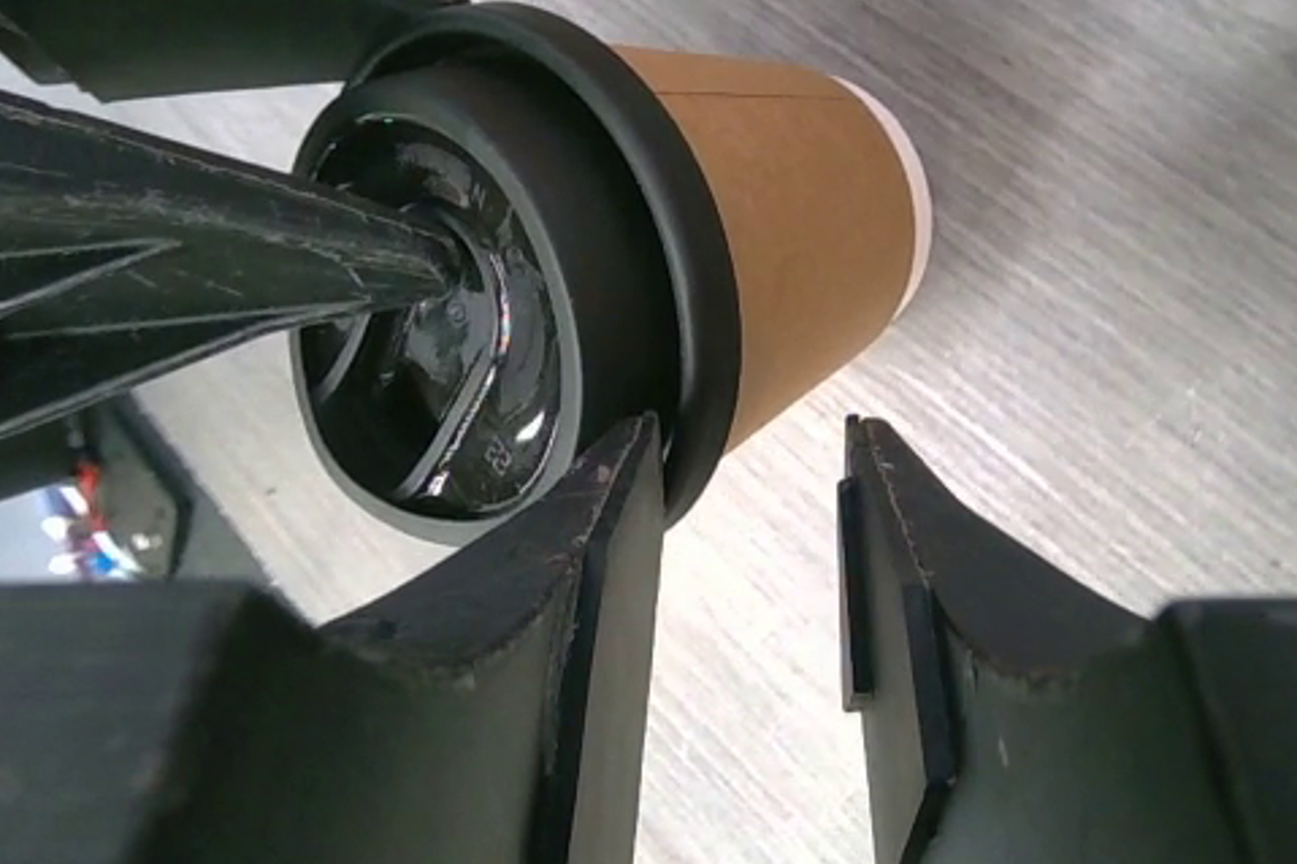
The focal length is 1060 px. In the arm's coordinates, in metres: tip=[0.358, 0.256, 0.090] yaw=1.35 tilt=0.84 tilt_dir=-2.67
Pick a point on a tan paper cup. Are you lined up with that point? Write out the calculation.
Tan paper cup: pixel (786, 234)
Where the gripper would land, going straight down: (756, 441)
Error right in the picture ≈ -0.007 m, after correcting for the viewing angle (in raw pixels, the point is right of the landing spot)
Error up in the picture ≈ 0.026 m
Picture right, in the arm's axes = (cos(yaw), sin(yaw)) = (cos(1.35), sin(1.35)) = (0.219, 0.976)
Picture up, in the arm's axes = (-sin(yaw), cos(yaw)) = (-0.976, 0.219)
Move = error right × picture right + error up × picture up = -0.007 × (0.219, 0.976) + 0.026 × (-0.976, 0.219) = (-0.027, -0.001) m
New position = tip + move = (0.358, 0.256) + (-0.027, -0.001) = (0.331, 0.255) m
Distance to move = √((-0.027)² + (-0.001)²) = 0.027 m
Lined up (within 0.02 m)? 0.027 ≥ 0.02, so no
